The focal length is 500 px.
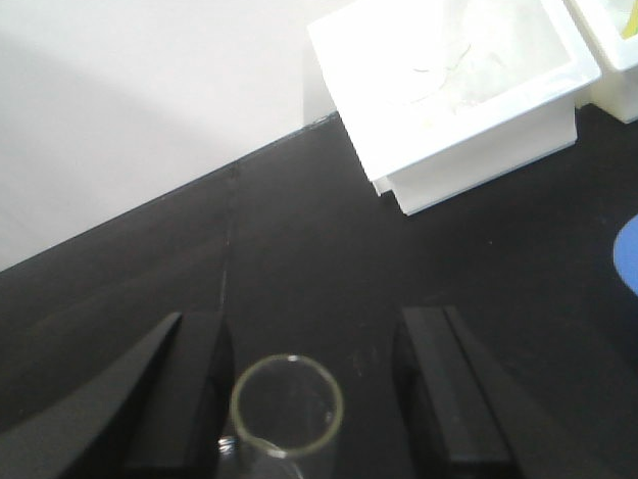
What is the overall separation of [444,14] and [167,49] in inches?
11.61

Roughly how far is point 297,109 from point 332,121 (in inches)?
1.83

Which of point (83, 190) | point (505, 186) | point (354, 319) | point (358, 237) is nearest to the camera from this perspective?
point (354, 319)

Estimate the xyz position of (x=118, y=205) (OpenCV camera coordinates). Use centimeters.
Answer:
(-26.0, -4.4, 64.5)

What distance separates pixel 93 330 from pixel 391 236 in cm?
28.0

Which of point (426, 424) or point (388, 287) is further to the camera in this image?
point (388, 287)

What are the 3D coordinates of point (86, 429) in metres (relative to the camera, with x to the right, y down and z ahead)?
(-0.032, 0.026, 0.070)

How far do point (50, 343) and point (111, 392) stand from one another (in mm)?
446

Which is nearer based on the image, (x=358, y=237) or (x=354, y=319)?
(x=354, y=319)

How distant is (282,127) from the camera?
607 mm

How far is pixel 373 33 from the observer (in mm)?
496

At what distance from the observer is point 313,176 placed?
1.617 feet

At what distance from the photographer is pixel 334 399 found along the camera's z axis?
27.6 cm

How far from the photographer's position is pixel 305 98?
59.0cm

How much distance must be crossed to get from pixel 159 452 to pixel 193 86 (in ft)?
1.804

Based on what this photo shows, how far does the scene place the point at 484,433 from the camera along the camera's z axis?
7.8 cm

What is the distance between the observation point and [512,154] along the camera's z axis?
13.91 inches

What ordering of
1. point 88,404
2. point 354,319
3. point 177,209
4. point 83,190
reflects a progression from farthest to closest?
1. point 83,190
2. point 177,209
3. point 354,319
4. point 88,404

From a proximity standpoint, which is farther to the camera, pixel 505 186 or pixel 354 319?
pixel 505 186

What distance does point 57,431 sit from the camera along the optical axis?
0.229 ft

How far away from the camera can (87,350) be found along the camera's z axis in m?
0.428

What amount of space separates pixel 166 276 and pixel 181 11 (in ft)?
0.929

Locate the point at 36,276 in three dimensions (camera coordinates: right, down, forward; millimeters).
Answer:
(-345, 45, 609)
